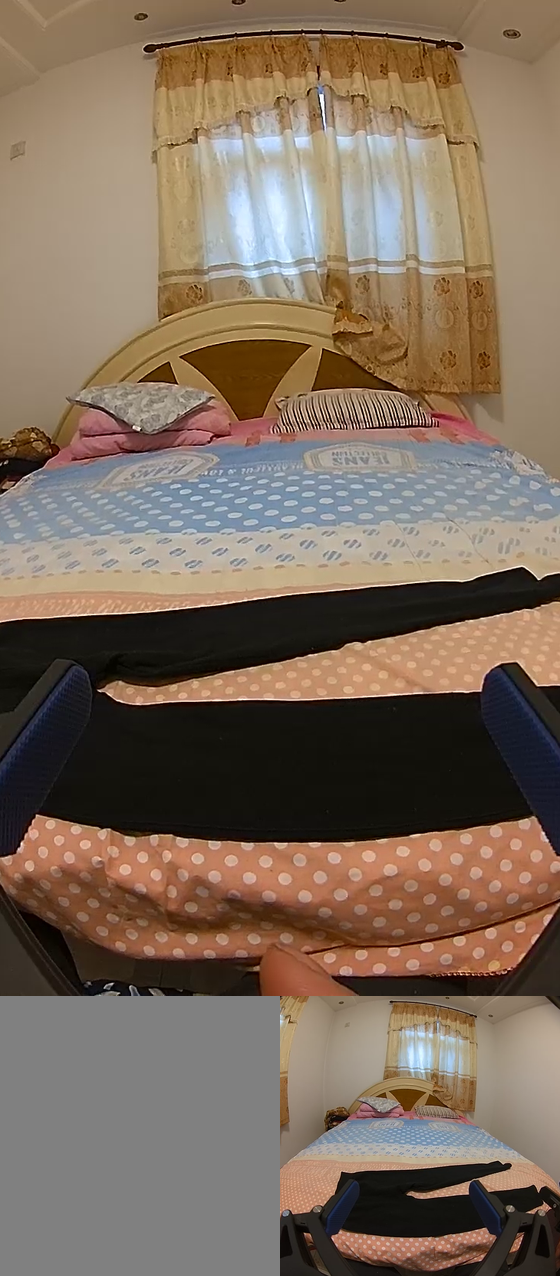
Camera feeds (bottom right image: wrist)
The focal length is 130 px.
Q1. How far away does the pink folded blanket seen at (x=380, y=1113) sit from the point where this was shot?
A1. Around 1.5 meters

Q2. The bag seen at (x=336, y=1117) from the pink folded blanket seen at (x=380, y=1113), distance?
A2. Around 0.7 meters

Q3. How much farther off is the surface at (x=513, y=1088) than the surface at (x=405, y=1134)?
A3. Around 0.6 meters

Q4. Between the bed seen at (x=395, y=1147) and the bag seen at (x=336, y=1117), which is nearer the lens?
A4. The bed

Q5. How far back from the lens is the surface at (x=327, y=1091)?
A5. Around 1.7 meters

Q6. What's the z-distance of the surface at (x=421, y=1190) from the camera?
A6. Around 0.4 meters

